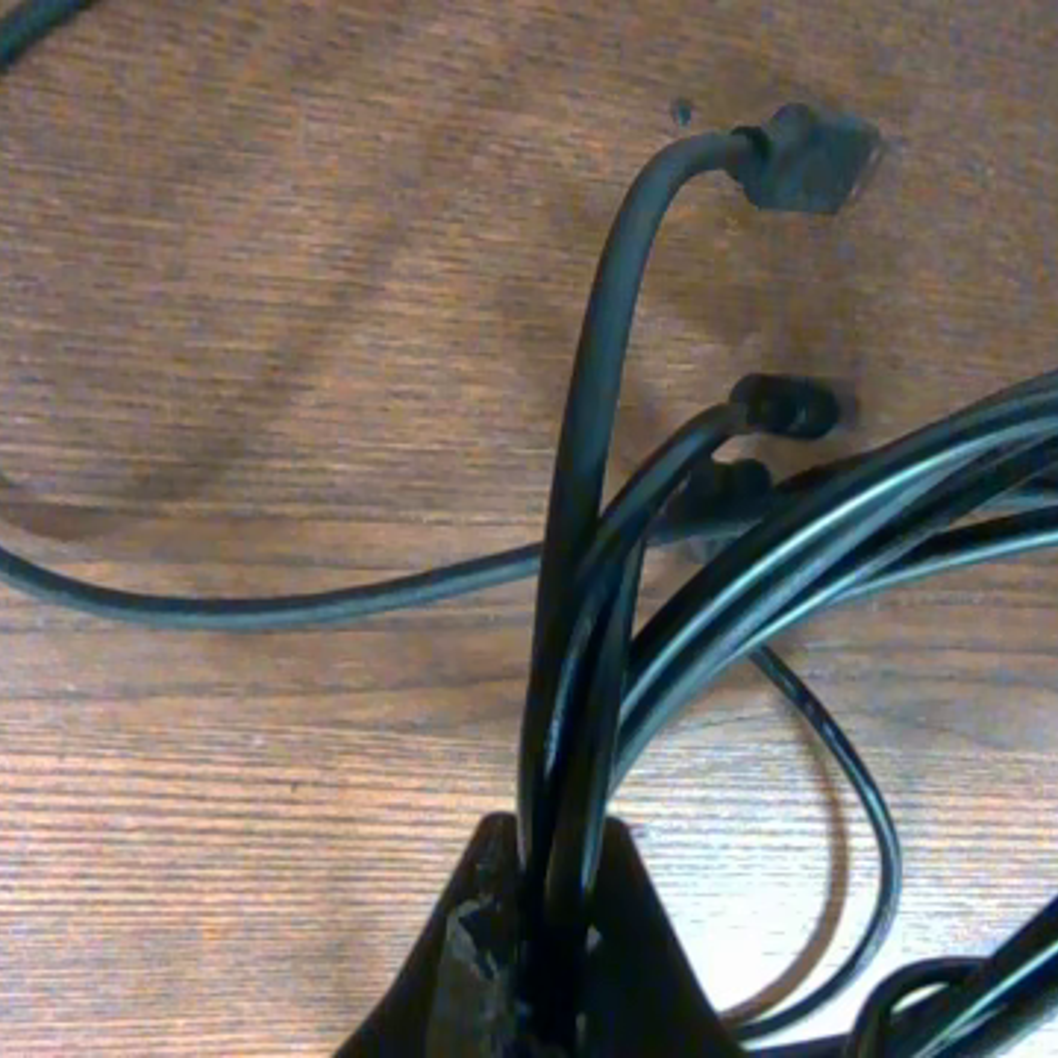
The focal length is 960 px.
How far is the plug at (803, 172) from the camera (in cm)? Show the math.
True size ≈ 1.7 cm
Endpoints: (798, 210), (813, 111)
Size in the image = sqrt((813 - 798)^2 + (210 - 111)^2) = 100 px
Distance = focal length * true size / size in the image = 960 * 1.7 / 100 = 16.3 cm
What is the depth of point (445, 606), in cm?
15.4
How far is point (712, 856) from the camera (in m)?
0.171
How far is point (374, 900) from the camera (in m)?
0.157
